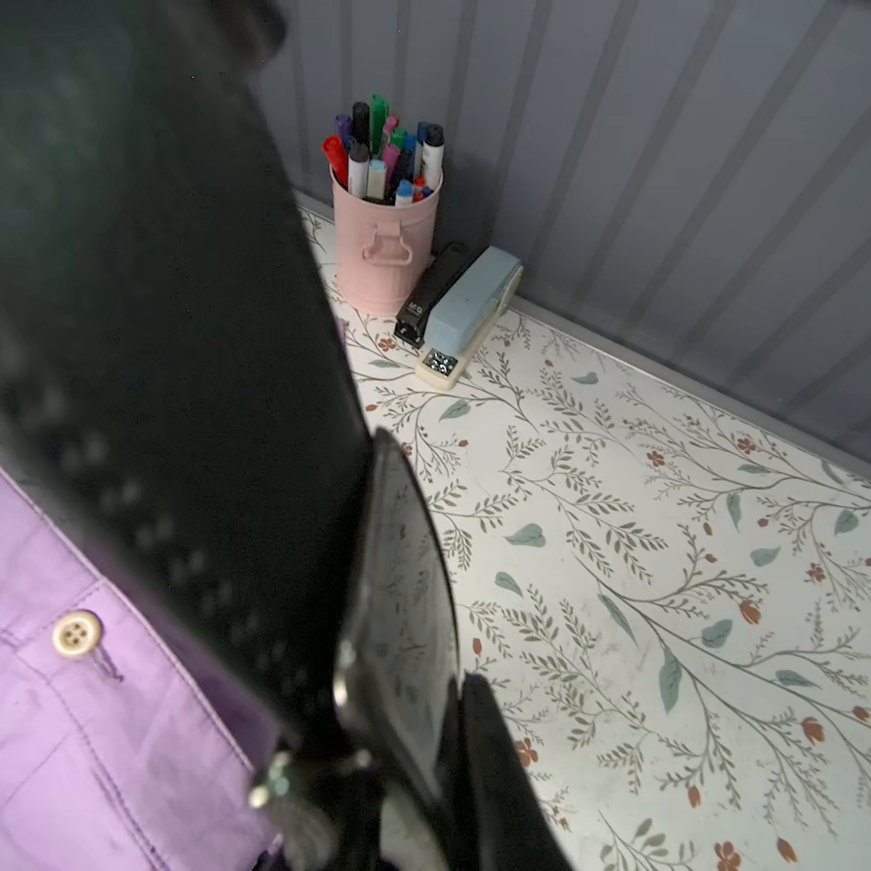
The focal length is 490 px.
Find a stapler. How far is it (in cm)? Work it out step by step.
Location: (477, 297)
Endpoints: (422, 380), (505, 252)
Span in the image = sqrt((505 - 422)^2 + (380 - 252)^2) = 153 px
Actual span: about 14.2 cm
Distance from the camera = focal length * actual span / span in the image = 490 * 14.2 / 153 = 45.5 cm
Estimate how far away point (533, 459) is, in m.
0.41
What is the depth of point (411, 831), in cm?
5.3
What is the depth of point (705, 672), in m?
0.34
